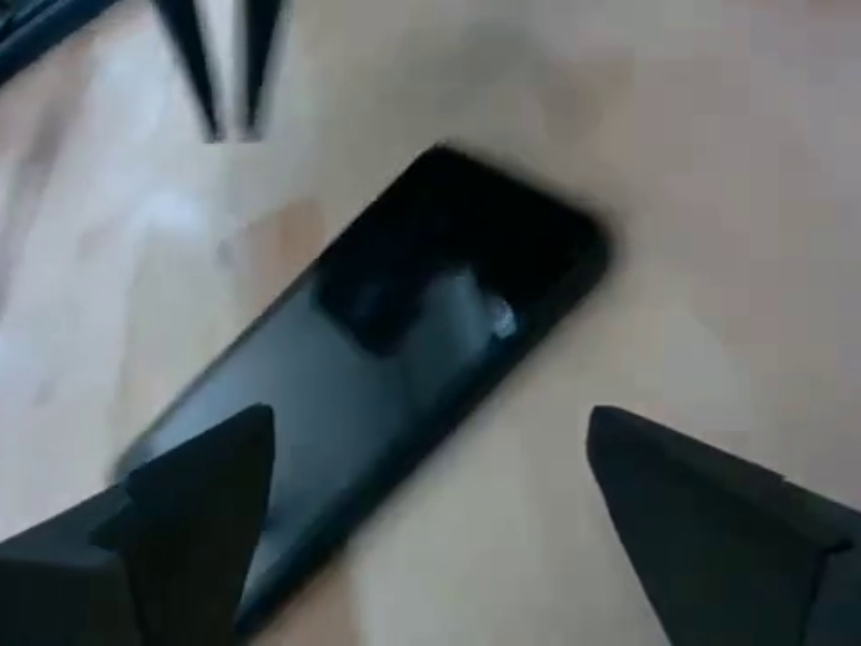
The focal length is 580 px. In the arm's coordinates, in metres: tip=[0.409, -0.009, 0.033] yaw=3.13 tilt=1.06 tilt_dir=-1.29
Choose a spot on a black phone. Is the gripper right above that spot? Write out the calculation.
Black phone: at (467, 261)
Spot straight below the gripper: (497, 491)
Gap right in the image: about 0.002 m
Gap up in the image: about 0.064 m
Image right, in the arm's axes = (cos(yaw), sin(yaw)) = (cos(3.13), sin(3.13)) = (-1.000, 0.012)
Image up, in the arm's axes = (-sin(yaw), cos(yaw)) = (-0.012, -1.000)
Move = gap right * image right + gap up * image up = 0.002 * (-1.000, 0.012) + 0.064 * (-0.012, -1.000) = (-0.003, -0.064) m
New position = tip + move = (0.409, -0.009) + (-0.003, -0.064) = (0.406, -0.073) m
Length of the move = sqrt((-0.003)^2 + (-0.064)^2) = 0.064 m
Lined up (within 0.02 m)? 0.064 >= 0.02, so no
